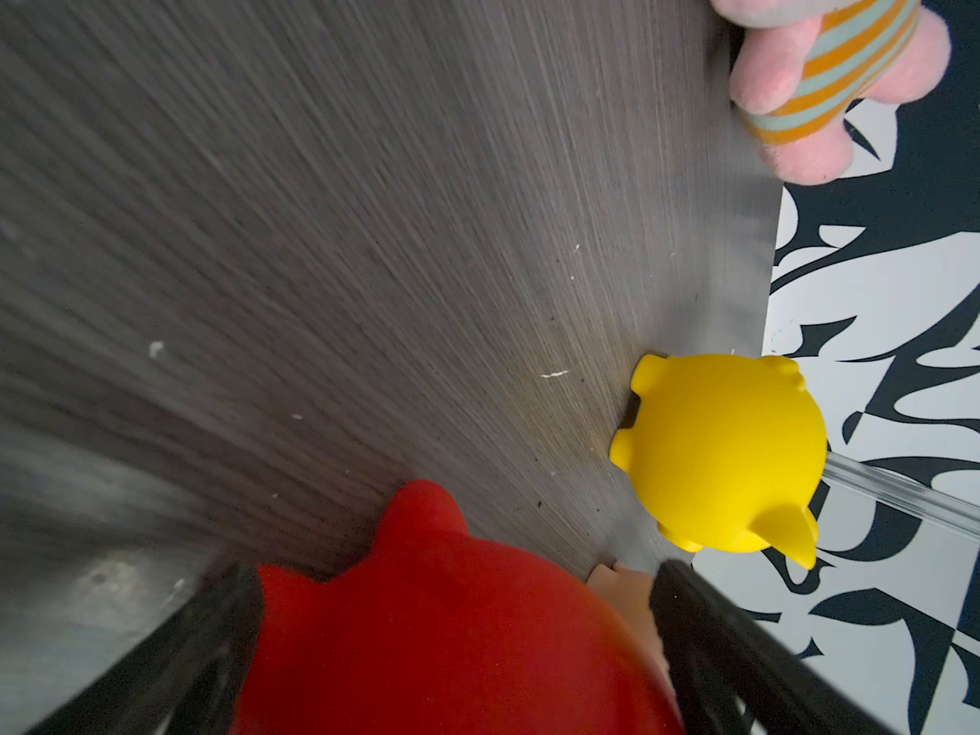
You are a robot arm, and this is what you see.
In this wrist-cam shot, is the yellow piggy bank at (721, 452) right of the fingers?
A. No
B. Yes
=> B.
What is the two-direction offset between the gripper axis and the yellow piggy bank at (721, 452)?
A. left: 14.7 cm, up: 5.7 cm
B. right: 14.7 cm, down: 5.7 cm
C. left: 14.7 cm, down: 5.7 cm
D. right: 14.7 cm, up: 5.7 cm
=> B.
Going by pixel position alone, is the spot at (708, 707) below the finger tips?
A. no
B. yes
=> B.
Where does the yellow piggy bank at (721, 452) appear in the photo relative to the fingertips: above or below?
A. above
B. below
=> A.
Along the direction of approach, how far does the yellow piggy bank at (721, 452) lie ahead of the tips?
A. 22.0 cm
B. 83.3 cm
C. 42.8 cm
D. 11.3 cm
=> D.
